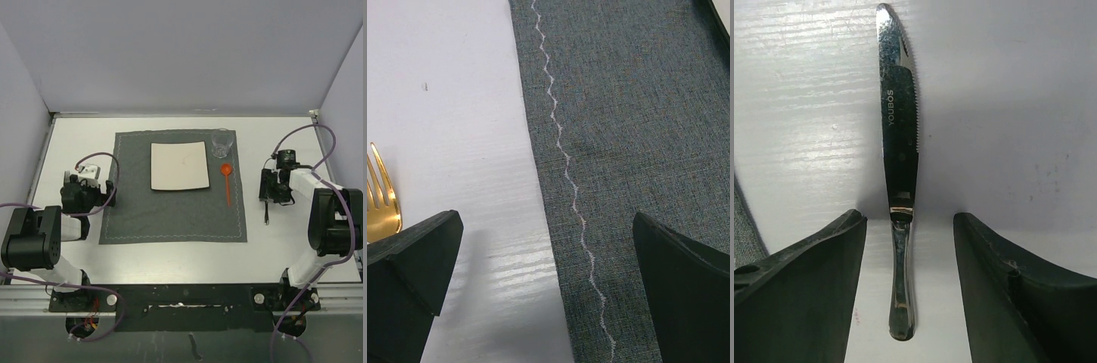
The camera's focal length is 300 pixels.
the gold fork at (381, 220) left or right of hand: left
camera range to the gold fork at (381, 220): 18 cm
